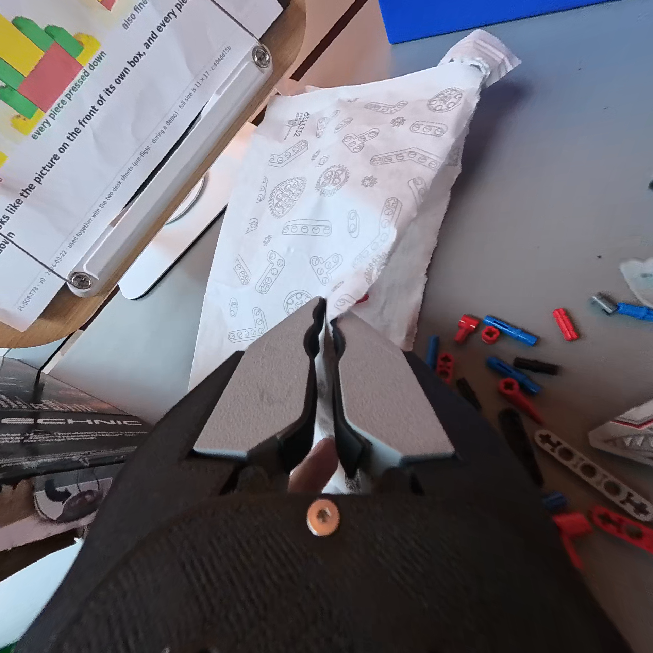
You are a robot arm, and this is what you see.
1. Quick one: depth of the paper bag at column 328, row 198? (in centimetres)
Close to 14.8 cm.
2. What's the spatial distance between the black box at column 67, row 434 and the clipboard at column 116, row 148? (in centimetres)
~17.6 cm
3. Camera distance of the counter at column 551, row 183? (in centimetres)
Its depth is about 15.4 cm.
4. Estimate the distance from the camera to the black box at column 67, row 434. (in centimetres)
It's 15.3 cm away.
5. Between the point at column 219, row 451 and the point at column 531, row 73, what's closest to the camera?
The point at column 219, row 451, it seems.
6. What is the distance between the camera and the clipboard at column 116, row 148? (in centimetres)
17.6 cm from the camera.
